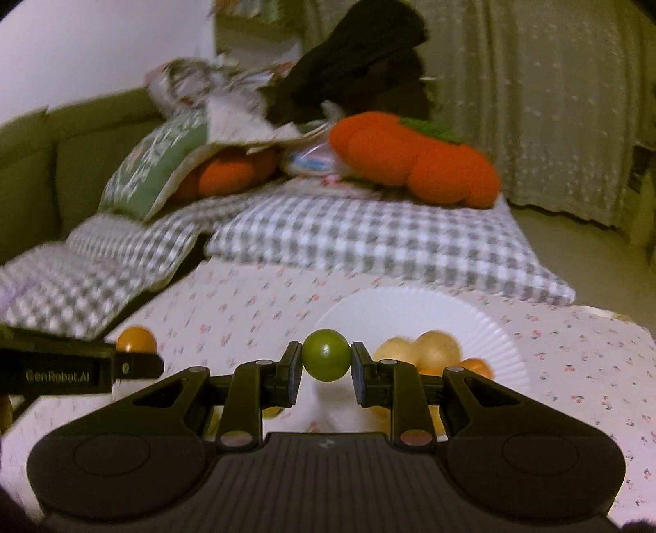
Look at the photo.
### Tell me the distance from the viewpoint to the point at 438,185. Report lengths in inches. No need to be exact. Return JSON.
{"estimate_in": 18}

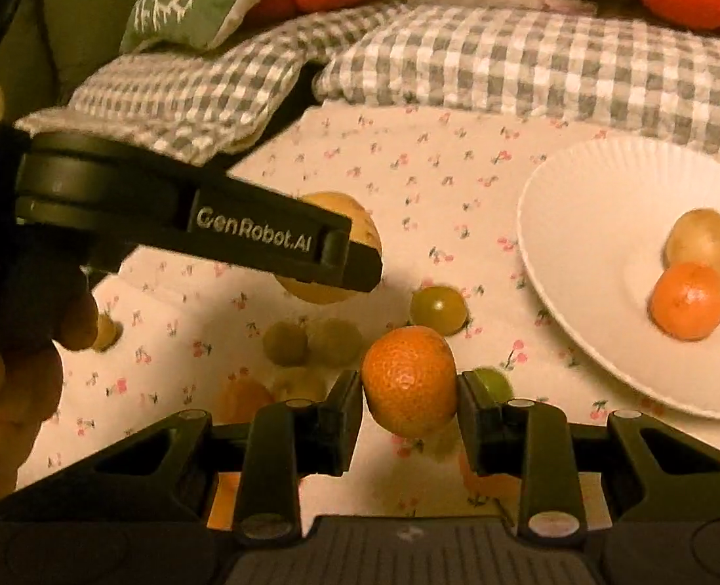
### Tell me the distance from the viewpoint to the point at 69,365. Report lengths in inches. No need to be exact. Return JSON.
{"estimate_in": 12}

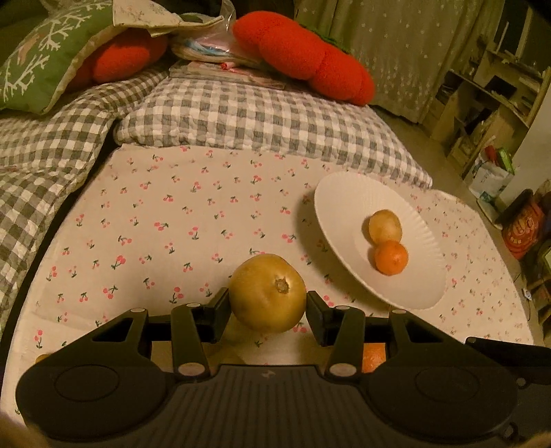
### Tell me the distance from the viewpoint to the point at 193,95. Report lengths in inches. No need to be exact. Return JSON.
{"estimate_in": 14}

